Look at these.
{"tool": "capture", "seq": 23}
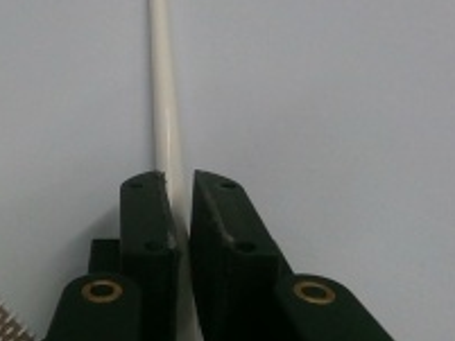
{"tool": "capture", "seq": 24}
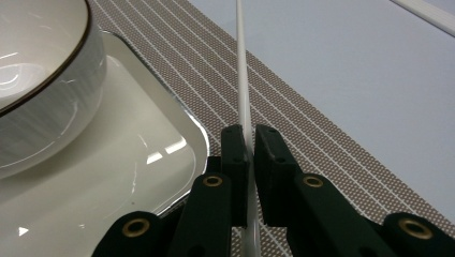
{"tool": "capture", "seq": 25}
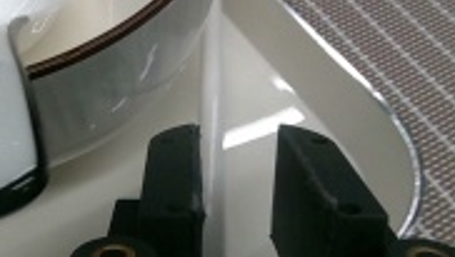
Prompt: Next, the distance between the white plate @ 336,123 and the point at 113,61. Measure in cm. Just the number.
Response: 8.3

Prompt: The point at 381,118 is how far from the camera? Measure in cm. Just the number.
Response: 14.4

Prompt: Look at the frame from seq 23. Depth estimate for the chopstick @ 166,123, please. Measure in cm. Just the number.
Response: 13.4

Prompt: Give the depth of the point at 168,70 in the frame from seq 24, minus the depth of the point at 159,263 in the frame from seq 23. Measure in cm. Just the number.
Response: 10.8

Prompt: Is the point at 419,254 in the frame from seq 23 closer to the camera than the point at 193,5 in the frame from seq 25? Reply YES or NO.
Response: NO

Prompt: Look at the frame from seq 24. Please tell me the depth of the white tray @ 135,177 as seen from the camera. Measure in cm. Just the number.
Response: 13.3

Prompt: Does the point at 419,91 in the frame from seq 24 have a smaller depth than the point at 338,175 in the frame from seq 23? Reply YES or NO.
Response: NO

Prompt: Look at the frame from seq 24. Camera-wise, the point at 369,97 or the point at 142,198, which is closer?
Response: point at 142,198

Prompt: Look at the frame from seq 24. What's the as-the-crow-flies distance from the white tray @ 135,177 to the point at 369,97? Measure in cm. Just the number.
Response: 18.3

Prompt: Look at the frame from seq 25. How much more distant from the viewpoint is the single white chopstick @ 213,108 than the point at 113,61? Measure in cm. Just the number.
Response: 6.9

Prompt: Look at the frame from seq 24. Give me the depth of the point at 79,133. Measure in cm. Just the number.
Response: 11.4

